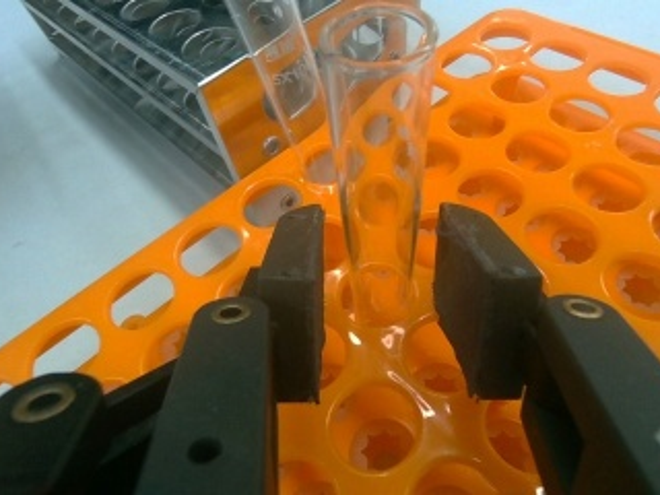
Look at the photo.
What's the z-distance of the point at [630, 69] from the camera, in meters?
~0.146 meters
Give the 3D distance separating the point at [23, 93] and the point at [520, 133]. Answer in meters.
~0.309 meters
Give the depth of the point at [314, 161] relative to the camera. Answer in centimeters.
~14.3 centimeters
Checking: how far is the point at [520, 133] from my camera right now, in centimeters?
~13.7 centimeters
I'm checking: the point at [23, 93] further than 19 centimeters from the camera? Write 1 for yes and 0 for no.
1
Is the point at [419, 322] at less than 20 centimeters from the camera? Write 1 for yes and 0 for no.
1
